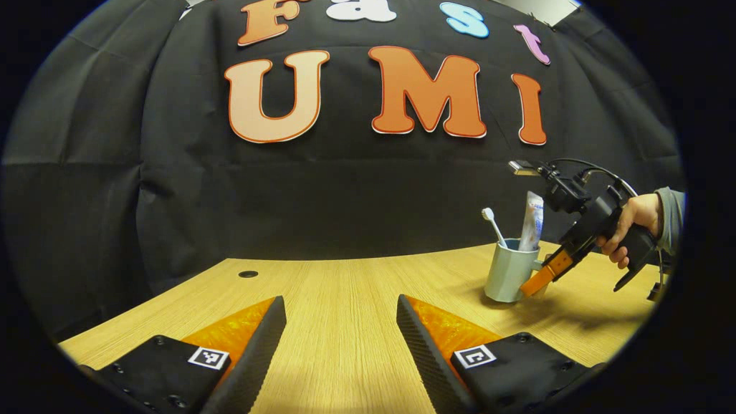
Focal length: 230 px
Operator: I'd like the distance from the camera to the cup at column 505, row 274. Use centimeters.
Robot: 33 centimeters
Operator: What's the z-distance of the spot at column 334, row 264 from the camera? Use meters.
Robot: 0.64 meters
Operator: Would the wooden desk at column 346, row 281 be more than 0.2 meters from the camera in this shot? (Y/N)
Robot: Y
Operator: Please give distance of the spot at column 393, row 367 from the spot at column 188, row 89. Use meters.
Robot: 0.89 meters
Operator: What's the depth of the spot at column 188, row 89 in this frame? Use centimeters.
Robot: 44 centimeters
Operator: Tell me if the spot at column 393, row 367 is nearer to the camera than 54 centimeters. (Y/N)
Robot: Y
